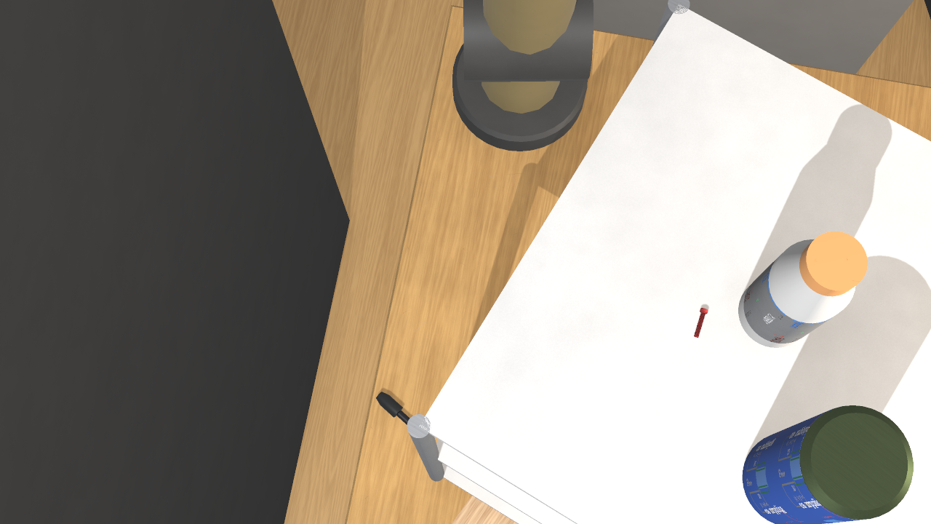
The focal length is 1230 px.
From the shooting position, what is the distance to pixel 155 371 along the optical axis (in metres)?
1.106

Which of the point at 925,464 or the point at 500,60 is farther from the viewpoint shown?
the point at 500,60

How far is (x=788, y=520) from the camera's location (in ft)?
2.158

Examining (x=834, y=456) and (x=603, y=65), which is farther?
(x=603, y=65)

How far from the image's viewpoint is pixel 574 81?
3.741 feet

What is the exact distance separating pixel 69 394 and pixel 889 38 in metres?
1.745

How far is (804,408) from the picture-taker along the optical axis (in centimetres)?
71.2

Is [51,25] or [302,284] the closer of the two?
[51,25]

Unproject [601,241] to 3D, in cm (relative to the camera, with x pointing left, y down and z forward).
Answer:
(-8.2, -1.2, 73.6)

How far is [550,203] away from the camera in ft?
3.769

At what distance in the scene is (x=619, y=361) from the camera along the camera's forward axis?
0.719 meters

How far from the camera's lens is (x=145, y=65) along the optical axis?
0.932 m

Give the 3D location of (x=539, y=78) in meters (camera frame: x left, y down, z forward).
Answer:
(-0.062, -0.153, 1.028)

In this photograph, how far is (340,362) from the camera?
2.065m

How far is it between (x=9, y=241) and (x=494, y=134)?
0.501 metres

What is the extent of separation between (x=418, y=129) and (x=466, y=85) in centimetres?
102.9

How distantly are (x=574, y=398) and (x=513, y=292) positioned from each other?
0.072m
